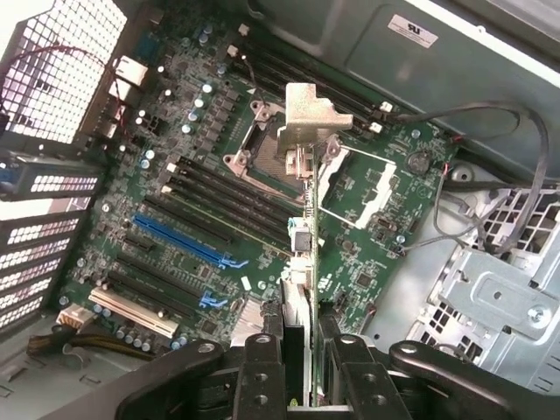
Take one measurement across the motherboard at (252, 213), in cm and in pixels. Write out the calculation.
Real size ≈ 29.8 cm
Edges: (109, 142), (389, 282)
Size in pixels = √((389 - 109)² + (282 - 142)²) = 313 px
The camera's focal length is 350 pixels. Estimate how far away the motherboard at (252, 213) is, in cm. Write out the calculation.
Depth = focal length × real size / size in pixels = 350 × 29.8 / 313 = 33.3 cm
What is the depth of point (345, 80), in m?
0.319
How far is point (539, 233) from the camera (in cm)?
27.4
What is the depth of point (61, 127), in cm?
26.3
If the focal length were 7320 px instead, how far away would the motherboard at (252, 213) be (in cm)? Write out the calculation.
Depth = focal length × real size / size in pixels = 7320 × 29.8 / 313 = 696.9 cm
